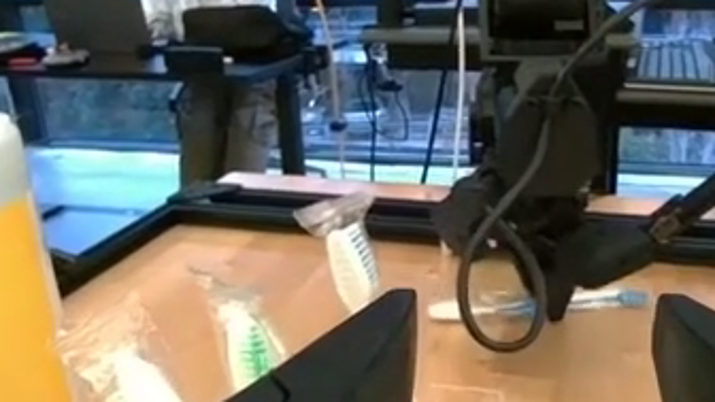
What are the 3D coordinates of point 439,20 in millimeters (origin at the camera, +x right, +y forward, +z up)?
(142, 1169, 309)

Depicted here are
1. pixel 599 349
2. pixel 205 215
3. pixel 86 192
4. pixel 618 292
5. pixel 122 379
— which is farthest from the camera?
pixel 86 192

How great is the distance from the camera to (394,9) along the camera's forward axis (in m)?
1.192

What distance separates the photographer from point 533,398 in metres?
0.453

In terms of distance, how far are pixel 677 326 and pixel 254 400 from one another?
58 millimetres

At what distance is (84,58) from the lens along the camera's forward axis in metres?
2.224

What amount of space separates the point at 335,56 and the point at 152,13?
67.0cm

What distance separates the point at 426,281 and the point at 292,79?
1884 millimetres

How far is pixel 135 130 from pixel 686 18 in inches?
111.50

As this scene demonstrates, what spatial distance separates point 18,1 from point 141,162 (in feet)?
3.517

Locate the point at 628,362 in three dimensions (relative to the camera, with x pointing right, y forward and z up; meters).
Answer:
(0.198, 0.480, -0.119)

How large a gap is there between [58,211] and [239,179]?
2618 millimetres

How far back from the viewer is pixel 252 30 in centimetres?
219.4

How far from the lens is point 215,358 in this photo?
1.759ft

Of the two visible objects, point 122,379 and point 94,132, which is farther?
point 94,132

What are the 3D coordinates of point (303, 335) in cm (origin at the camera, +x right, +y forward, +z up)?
(-4.1, 55.8, -10.6)

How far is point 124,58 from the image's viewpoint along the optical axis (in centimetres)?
225.1

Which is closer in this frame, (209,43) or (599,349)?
(599,349)

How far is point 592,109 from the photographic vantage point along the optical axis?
42.7 cm

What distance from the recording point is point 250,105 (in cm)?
240.8

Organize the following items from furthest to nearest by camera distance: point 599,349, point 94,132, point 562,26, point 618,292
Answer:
point 94,132 → point 618,292 → point 599,349 → point 562,26

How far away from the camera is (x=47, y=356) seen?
35.4cm

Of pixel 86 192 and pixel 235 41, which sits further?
pixel 86 192
